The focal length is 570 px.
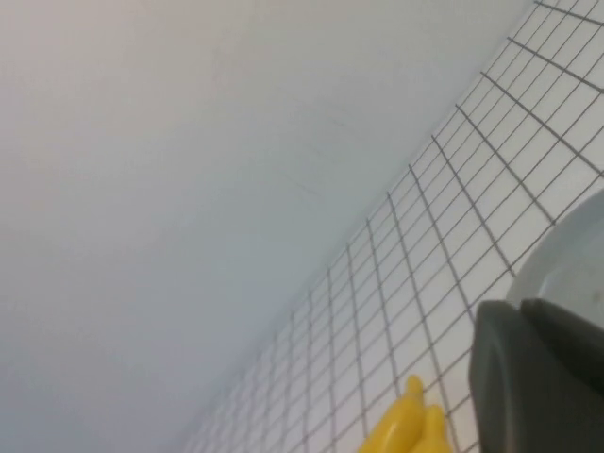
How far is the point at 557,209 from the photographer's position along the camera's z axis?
0.469 m

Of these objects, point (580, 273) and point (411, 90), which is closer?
point (580, 273)

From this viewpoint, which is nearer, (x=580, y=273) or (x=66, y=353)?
(x=580, y=273)

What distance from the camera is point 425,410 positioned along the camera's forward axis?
18.13 inches

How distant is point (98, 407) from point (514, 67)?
0.841 metres

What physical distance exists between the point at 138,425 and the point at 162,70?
0.632 metres

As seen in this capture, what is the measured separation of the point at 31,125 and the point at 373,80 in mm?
451

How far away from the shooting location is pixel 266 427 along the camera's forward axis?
75.9cm

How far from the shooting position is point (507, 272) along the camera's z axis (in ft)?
1.584

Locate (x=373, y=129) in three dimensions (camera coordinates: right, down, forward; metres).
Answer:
(0.097, -0.146, 0.766)

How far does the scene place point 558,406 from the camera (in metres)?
0.076

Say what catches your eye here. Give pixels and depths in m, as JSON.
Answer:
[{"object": "pale wall", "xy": [189, 141], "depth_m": 0.767}, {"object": "grey plate", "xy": [566, 265], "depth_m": 0.419}]

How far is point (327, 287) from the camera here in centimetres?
83.9

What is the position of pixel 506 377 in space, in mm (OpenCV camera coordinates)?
(31, 21, 86)

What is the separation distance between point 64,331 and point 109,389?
0.438 ft

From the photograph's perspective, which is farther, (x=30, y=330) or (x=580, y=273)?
(x=30, y=330)

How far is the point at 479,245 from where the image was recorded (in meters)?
0.542

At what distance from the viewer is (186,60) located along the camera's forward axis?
71.8 centimetres
